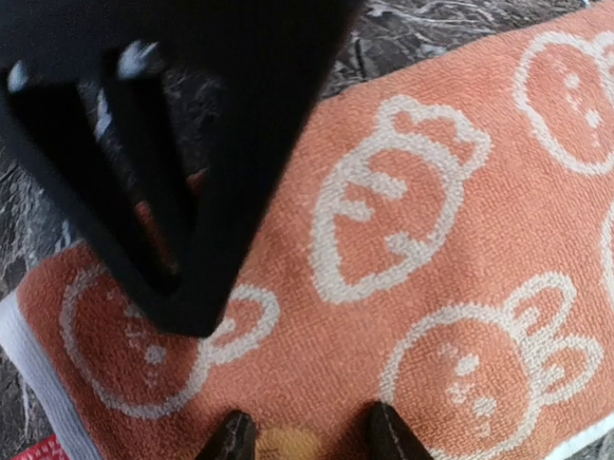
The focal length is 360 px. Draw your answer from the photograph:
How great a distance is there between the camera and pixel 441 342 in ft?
0.293

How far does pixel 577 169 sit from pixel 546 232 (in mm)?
27

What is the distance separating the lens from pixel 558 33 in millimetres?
106

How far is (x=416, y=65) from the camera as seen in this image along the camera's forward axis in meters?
0.107

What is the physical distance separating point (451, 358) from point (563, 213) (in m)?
0.058

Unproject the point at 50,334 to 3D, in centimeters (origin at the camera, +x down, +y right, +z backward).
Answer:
(3.4, -8.3, -9.3)

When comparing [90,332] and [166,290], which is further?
[90,332]

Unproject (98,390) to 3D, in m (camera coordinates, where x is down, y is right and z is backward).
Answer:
(0.049, -0.064, -0.091)

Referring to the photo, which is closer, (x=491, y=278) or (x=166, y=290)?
(x=166, y=290)

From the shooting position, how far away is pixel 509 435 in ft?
0.273

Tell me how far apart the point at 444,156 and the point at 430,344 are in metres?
0.053

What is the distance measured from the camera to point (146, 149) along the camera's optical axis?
83 mm

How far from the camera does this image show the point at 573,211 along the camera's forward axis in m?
0.094

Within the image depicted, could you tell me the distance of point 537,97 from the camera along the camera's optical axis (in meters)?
0.102

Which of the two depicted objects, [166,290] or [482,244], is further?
[482,244]

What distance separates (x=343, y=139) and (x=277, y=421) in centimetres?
7.9

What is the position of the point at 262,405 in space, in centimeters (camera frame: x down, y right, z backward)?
(4.7, -1.2, -8.9)

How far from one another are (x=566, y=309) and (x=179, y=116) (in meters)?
0.144

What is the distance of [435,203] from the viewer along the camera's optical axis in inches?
3.78

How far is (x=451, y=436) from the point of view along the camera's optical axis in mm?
84

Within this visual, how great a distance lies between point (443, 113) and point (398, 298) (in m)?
0.056
